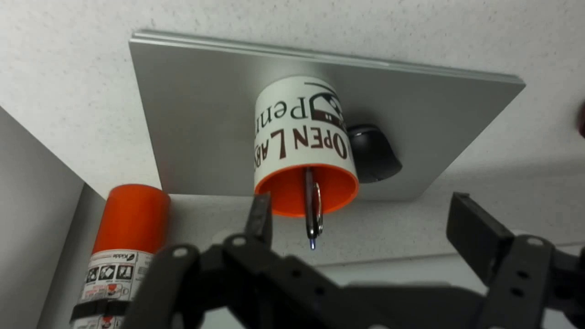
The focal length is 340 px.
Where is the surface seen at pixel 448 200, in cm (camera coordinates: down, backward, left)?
(5.2, -49.8, -22.7)

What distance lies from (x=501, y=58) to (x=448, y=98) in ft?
0.187

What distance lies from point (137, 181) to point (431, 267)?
1.342 feet

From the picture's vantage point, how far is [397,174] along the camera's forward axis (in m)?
0.434

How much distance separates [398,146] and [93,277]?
14.84 inches

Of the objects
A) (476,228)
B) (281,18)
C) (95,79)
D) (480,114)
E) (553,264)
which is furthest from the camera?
(480,114)

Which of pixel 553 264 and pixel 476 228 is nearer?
pixel 553 264

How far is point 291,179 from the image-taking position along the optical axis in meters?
0.303

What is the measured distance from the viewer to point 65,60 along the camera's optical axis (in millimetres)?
289

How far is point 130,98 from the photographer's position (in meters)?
0.327

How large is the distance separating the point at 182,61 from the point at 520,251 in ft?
0.854

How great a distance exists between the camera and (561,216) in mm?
484

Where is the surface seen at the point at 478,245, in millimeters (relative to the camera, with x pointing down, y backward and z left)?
(32, -135, -74)

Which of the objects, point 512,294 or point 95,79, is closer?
point 512,294

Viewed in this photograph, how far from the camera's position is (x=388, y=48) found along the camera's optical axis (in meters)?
0.299

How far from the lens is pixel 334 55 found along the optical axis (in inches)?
11.70

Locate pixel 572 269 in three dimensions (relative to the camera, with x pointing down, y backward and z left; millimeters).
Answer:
(34, -109, -90)

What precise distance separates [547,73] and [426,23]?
15.6 cm

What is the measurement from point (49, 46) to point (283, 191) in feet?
0.748

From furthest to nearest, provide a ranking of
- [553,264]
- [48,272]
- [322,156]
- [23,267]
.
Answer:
[48,272] > [23,267] > [322,156] > [553,264]

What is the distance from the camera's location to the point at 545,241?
11.6 cm

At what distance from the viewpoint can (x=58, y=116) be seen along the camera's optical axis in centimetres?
34.2

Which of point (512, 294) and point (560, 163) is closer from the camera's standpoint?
point (512, 294)
